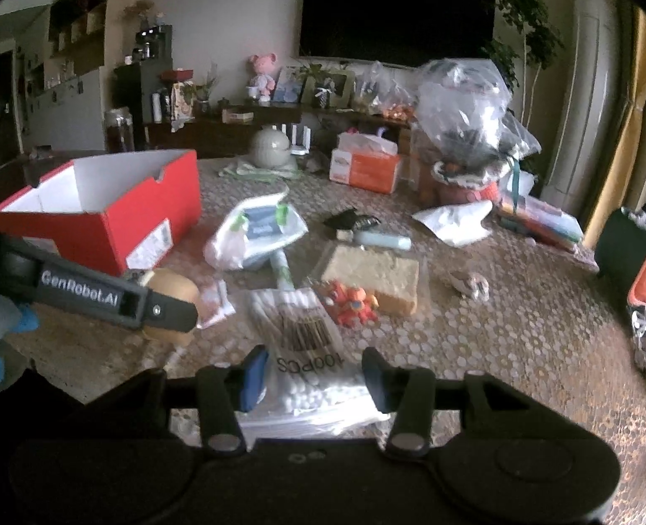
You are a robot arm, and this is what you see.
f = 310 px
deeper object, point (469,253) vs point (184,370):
Point (469,253)
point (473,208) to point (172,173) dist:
45.9 centimeters
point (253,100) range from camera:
196.9 centimeters
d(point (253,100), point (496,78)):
196.5 centimeters
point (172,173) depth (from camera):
35.4 centimeters
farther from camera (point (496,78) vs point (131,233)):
Point (496,78)
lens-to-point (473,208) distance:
47.8 centimeters
